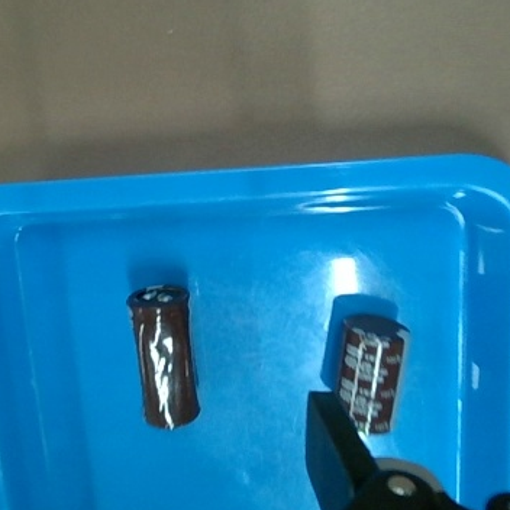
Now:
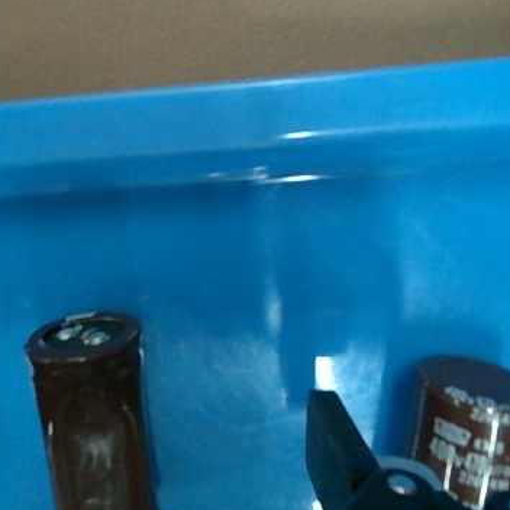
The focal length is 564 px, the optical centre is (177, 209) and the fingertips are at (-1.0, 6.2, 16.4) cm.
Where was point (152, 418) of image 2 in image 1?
[196, 345]
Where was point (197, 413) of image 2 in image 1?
[221, 344]
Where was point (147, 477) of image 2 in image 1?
[191, 378]
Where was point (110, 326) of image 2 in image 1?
[172, 292]
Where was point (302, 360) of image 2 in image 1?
[280, 315]
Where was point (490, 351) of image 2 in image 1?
[389, 312]
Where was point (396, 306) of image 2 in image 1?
[333, 285]
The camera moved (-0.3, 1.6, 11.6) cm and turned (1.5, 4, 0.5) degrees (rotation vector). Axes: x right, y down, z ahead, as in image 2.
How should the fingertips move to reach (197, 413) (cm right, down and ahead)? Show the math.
Match in image 1: (221, 344)
Lens distortion: small
With the camera's turn undone = (221, 344) rotated by (-1.5, -4, -0.5) degrees = (183, 359)
Disparity in y = 359 - 413 = -54 px
Pixels from centre = 359 - 209 = 150 px
Depth = (focal length * move down - pixels from centre * move ahead) / disparity = (564 * 1.6 - 150 * 11.6) / (-54) = (902.4 - 1740) / (-54) = -837.6 / (-54) = 15.5 cm
Right of the camera = (x - centre x) * depth / focal length = (197 - 177) * 15.5 / 564 = 0.5 cm
Down from the camera = (y - centre y) * depth / focal length = (413 - 209) * 15.5 / 564 = 5.6 cm
From the fingertips = (right, down, depth) - fingertips = (0.5, 5.6, 15.5) - (-1.0, 6.2, 16.4) = (1.5, -0.6, -0.9) cm
Between the fingers? yes
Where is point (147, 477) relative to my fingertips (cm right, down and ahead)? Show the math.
Match in image 1: (191, 378)
Lens distortion: small
With the camera's turn undone = (191, 378) rotated by (-1.5, -4, -0.5) degrees = (153, 394)
Disparity in y = 394 - 477 = -83 px
Pixels from centre = 394 - 209 = 185 px
Depth = (focal length * move down - pixels from centre * move ahead) / disparity = (564 * 1.6 - 185 * 11.6) / (-83) = (902.4 - 2146) / (-83) = -1243.6 / (-83) = 15.0 cm
Right of the camera = (x - centre x) * depth / focal length = (147 - 177) * 15.0 / 564 = -0.8 cm
Down from the camera = (y - centre y) * depth / focal length = (477 - 209) * 15.0 / 564 = 7.1 cm
From the fingertips = (right, down, depth) - fingertips = (-0.8, 7.1, 15.0) - (-1.0, 6.2, 16.4) = (0.2, 0.9, -1.4) cm
Between the fingers? yes
